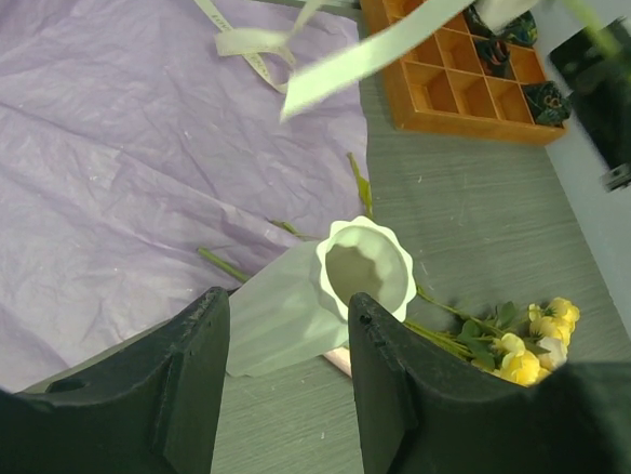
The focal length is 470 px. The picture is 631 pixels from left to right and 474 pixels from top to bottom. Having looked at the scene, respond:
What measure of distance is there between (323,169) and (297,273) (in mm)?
318

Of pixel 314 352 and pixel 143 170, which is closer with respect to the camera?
pixel 314 352

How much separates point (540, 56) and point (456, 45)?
0.666 feet

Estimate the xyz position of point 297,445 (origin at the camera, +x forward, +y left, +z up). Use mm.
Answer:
(465, 18, -209)

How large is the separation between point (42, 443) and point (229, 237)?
0.43 metres

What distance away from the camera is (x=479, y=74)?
0.76 m

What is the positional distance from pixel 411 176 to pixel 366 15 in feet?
0.95

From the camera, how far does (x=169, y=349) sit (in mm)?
91

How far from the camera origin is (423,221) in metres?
0.66

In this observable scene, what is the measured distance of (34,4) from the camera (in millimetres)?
473

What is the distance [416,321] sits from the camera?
0.59 meters

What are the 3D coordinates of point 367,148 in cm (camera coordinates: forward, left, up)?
(65.6, -7.2, 12.3)

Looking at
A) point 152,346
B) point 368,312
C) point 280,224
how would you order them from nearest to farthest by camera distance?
1. point 152,346
2. point 368,312
3. point 280,224

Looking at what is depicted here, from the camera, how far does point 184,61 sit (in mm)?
557

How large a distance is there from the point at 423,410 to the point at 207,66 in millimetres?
578

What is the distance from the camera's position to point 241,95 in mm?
581

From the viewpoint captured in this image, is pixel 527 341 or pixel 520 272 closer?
pixel 527 341

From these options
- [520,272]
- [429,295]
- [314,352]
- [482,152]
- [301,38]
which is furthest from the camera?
[482,152]

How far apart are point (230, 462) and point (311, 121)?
1.357 feet

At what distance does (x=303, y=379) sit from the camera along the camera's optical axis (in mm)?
492

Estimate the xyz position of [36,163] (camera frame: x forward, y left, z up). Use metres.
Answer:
(0.415, 0.257, 0.067)

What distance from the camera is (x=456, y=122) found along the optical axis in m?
0.71

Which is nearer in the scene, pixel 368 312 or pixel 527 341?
pixel 368 312
